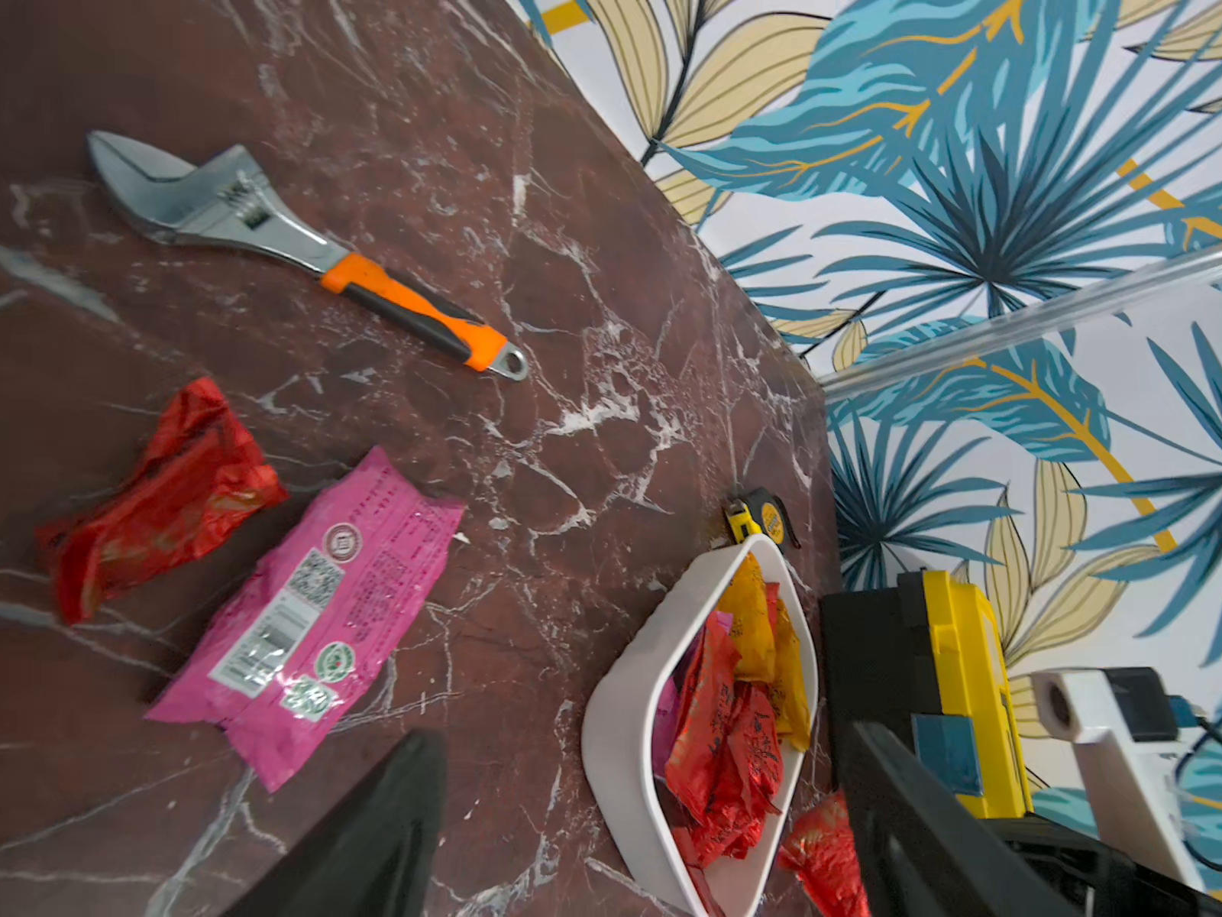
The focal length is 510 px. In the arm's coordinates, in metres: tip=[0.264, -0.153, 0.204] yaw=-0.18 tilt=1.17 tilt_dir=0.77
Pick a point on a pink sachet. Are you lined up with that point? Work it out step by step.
Pink sachet: pixel (295, 647)
Where the gripper would land if lowered straight down: (276, 713)
Offset right in the picture ≈ 0.000 m
Offset up in the picture ≈ 0.020 m
Picture right, in the arm's axes = (cos(yaw), sin(yaw)) = (cos(-0.18), sin(-0.18)) = (0.984, -0.179)
Picture up, in the arm's axes = (-sin(yaw), cos(yaw)) = (0.179, 0.984)
Move = offset right × picture right + offset up × picture up = 0.000 × (0.984, -0.179) + 0.020 × (0.179, 0.984) = (0.004, 0.020) m
Goal = tip + move = (0.264, -0.153) + (0.004, 0.020) = (0.268, -0.133) m
Distance to move = √(0.004² + 0.020²) = 0.02040 m
Lined up (within 0.02 m)? 0.02040 ≥ 0.02, so no
